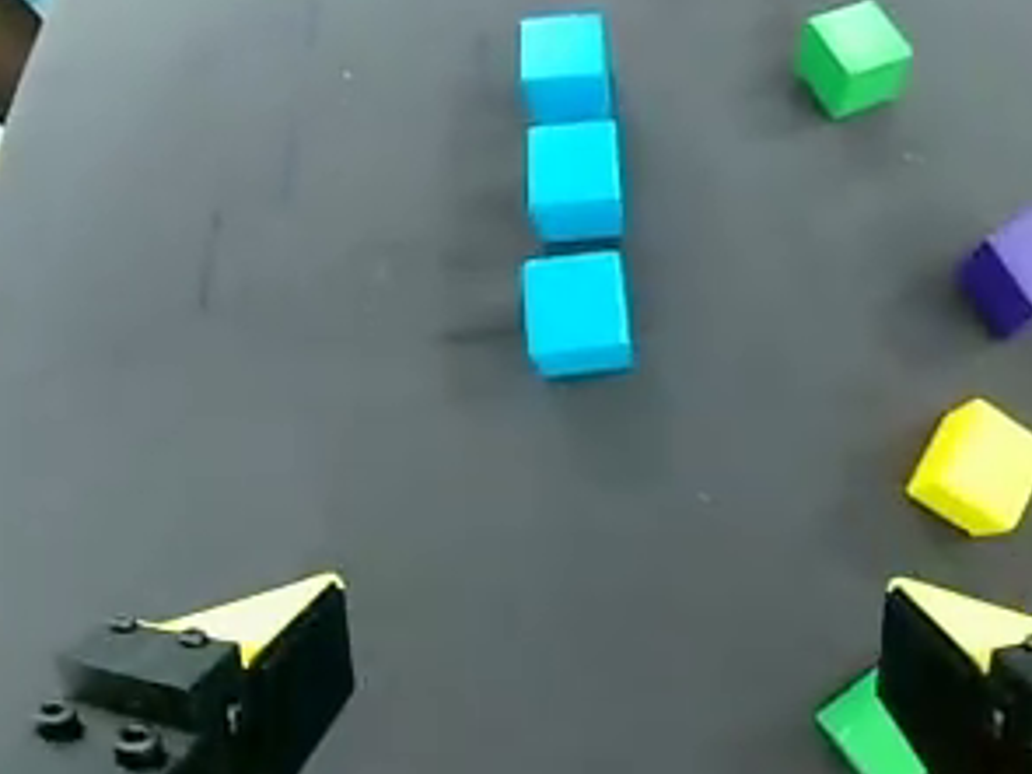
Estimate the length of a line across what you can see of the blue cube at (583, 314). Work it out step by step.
True span ≈ 3.1 cm
Opposite edges: (527, 320), (628, 310)
Span in pixels = √((628 − 527)² + (320 − 310)²) = 101 px
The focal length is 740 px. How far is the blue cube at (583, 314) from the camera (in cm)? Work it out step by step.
Distance = focal length × true span / span in pixels = 740 × 3.1 / 101 = 22.7 cm
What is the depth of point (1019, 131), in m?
0.265
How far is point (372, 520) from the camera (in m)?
0.237
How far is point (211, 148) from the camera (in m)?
0.292
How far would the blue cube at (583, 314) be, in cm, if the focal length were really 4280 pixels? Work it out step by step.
Distance = focal length × true span / span in pixels = 4280 × 3.1 / 101 = 131.4 cm
